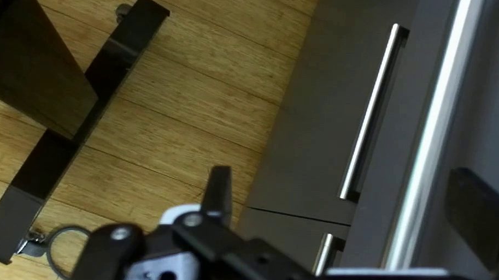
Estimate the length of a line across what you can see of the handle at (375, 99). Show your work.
True size ~ 17.1 cm
Edges: (340, 198), (401, 26)
Size in pixels = sqrt((401 - 340)**2 + (198 - 26)**2) = 182 px
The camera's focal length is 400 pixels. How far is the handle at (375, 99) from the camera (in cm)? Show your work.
Depth = focal length * true size / size in pixels = 400 * 17.1 / 182 = 37.6 cm
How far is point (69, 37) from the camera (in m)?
0.965
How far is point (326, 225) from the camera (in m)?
0.409
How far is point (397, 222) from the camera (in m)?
0.192
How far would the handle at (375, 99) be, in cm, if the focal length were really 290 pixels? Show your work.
Depth = focal length * true size / size in pixels = 290 * 17.1 / 182 = 27.2 cm
